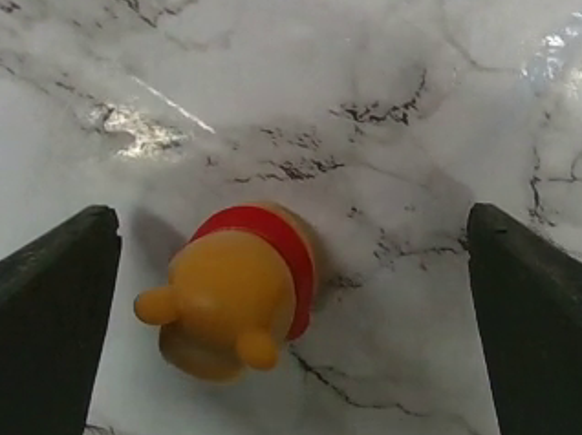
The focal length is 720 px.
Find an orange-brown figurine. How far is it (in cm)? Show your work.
Pixel: (235, 298)
Edge pixels: (185, 246), (289, 339)
Size in pixels = √((289 - 185)² + (339 - 246)²) = 140 px
Physical size ≈ 2.4 cm
Distance from the camera = focal length × physical size / size in pixels = 720 × 2.4 / 140 = 12.3 cm
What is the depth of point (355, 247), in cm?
15.7
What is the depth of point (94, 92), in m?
0.160
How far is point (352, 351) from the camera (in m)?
0.160
